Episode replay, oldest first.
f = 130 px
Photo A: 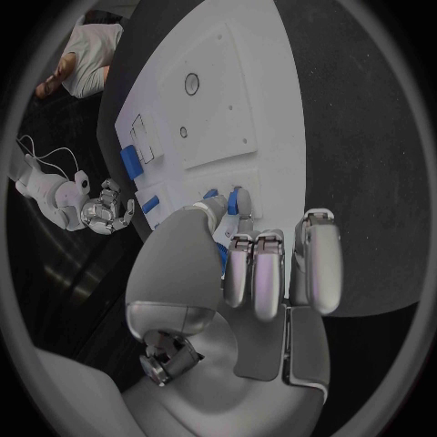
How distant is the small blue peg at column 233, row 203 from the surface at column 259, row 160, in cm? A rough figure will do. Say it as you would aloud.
five centimetres

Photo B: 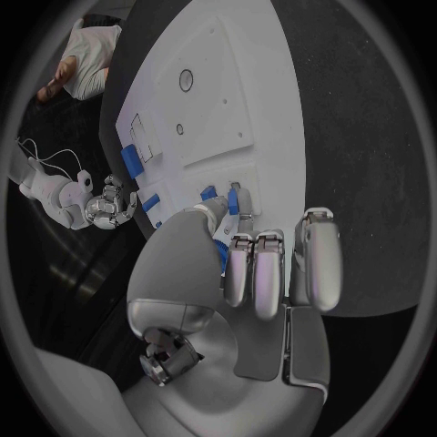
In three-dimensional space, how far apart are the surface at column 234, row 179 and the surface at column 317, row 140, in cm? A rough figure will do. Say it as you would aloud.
nine centimetres

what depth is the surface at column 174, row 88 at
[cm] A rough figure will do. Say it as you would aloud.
eleven centimetres

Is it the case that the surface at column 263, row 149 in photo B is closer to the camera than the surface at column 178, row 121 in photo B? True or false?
true

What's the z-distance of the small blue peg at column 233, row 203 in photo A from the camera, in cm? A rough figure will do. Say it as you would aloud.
fourteen centimetres

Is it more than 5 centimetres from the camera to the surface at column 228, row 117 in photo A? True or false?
true

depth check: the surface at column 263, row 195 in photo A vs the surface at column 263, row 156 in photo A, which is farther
the surface at column 263, row 195 in photo A

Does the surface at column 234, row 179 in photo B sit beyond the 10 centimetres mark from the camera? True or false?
true

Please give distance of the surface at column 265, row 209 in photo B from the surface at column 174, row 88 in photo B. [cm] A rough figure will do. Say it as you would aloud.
sixteen centimetres

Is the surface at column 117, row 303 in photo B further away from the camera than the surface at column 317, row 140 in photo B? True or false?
true

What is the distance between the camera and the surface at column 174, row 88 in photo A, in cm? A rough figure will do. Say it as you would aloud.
twelve centimetres

